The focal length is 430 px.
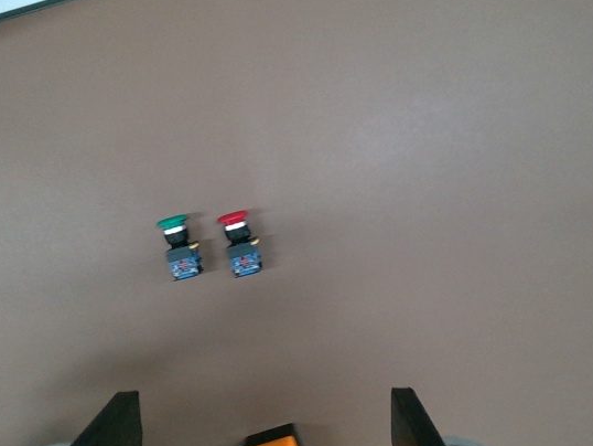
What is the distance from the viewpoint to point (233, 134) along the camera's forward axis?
0.538 m

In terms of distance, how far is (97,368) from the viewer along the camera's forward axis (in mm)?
579

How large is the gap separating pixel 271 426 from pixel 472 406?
0.884ft

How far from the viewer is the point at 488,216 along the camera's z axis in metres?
0.526

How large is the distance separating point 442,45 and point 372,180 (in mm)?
177

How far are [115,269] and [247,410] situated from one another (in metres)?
0.261

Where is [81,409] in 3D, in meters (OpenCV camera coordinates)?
(-0.305, 0.263, 0.587)

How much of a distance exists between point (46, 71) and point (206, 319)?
1.242ft

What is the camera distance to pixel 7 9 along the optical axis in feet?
1.760

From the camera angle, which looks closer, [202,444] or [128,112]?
[128,112]

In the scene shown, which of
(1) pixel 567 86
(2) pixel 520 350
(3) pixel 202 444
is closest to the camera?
(1) pixel 567 86

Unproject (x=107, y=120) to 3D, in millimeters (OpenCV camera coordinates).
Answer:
(-241, -130, 547)

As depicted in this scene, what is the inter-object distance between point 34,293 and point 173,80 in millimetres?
344

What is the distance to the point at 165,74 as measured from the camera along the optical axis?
0.536 m

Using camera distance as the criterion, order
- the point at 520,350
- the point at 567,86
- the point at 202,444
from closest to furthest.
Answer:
1. the point at 567,86
2. the point at 520,350
3. the point at 202,444

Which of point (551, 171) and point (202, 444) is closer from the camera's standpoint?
point (551, 171)

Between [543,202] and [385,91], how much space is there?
0.237 m

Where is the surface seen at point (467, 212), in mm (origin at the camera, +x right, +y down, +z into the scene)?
(211, -13, 527)

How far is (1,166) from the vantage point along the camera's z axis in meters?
0.561

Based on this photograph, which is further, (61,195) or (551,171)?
(61,195)

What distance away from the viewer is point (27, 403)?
59.1 cm

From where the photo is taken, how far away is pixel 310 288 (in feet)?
1.802

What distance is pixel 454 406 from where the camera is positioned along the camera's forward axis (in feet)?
1.811
